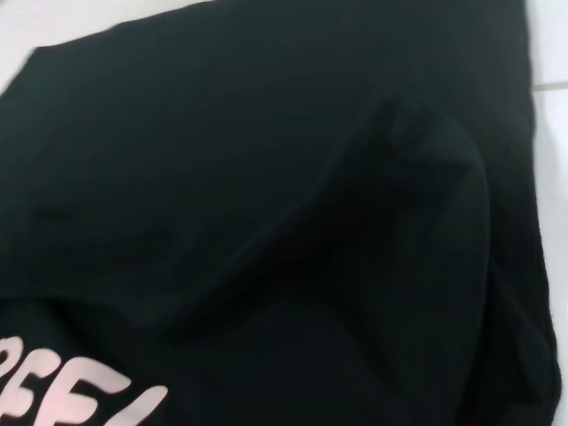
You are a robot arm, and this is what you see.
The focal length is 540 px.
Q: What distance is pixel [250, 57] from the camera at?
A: About 0.442 m.
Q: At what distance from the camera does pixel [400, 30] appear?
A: About 0.387 m.
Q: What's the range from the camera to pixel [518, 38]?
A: About 0.336 m.
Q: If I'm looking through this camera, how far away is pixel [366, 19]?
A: About 0.413 m.
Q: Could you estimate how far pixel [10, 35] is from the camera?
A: About 0.742 m.
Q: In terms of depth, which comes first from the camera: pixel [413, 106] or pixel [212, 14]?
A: Pixel [413, 106].
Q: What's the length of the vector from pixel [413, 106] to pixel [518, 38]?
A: About 0.080 m.
